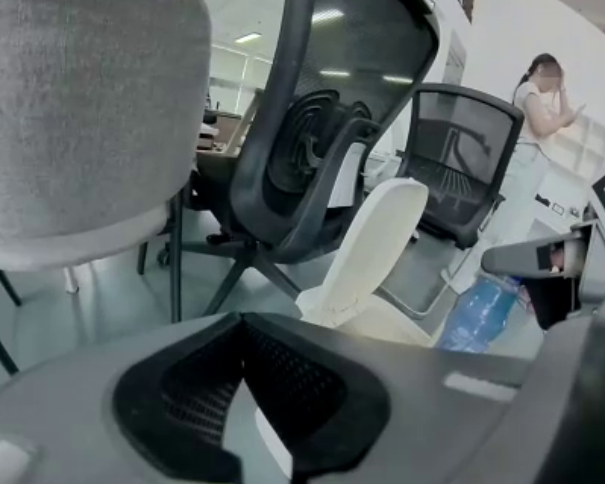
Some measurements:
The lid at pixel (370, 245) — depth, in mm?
342 mm
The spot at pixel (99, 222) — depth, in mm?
190 mm
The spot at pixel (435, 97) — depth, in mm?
839 mm
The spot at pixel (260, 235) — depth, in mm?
493 mm
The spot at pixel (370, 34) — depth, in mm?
362 mm
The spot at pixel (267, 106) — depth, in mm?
379 mm
